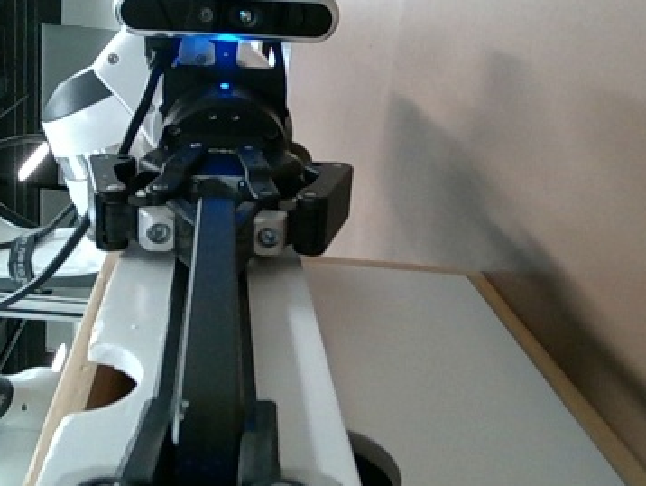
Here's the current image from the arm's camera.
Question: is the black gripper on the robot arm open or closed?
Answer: it's hard to tell from this angle, since its fingertips aren't clearly visible.

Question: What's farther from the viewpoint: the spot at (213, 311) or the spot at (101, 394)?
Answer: The spot at (101, 394).

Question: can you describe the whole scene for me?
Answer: a white robot arm with a black gripper and a camera on top is seen up close, with blue lights glowing on it. below it are white panels with wooden edges and rounded cutouts, and a dark bar runs toward the viewer. a shadow falls on the plain beige surface to the right, and cables and bright lights show on the left.

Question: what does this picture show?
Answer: a robot arm with a black gripper and a mounted camera over white, wood-edged panels, next to a plain beige surface.

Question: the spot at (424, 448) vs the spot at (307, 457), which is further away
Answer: The spot at (424, 448).

